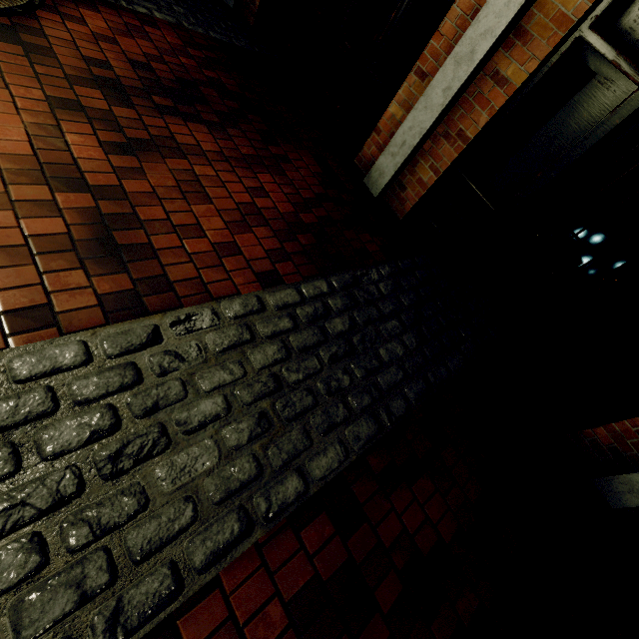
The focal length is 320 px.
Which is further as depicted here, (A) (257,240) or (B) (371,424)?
(A) (257,240)

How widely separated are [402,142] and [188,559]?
3991 mm

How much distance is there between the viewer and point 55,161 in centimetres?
206

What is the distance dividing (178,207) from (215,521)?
80.3 inches

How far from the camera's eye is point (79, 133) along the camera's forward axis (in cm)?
228

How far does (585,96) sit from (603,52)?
283 mm

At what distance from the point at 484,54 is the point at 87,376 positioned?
3.89m

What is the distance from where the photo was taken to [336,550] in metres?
1.65

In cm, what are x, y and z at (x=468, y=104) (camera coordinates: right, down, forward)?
(147, -212, 314)

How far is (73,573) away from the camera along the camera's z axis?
3.82ft

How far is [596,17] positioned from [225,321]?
3661mm

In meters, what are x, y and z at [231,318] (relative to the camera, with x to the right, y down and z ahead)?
(-0.57, -0.01, 2.04)

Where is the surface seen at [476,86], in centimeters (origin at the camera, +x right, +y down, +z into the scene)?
(150, -223, 306)

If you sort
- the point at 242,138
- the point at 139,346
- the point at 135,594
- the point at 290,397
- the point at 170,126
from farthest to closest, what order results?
the point at 242,138
the point at 170,126
the point at 290,397
the point at 139,346
the point at 135,594

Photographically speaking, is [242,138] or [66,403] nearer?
[66,403]

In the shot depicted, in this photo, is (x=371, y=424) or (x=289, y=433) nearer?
(x=289, y=433)

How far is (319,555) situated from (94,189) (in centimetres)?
256

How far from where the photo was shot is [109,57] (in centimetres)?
288

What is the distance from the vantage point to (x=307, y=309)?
2.40m

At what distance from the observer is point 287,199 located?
10.0 ft

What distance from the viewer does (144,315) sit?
1813 millimetres

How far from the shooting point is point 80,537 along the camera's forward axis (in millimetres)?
1220

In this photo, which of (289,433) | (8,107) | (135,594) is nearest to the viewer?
(135,594)
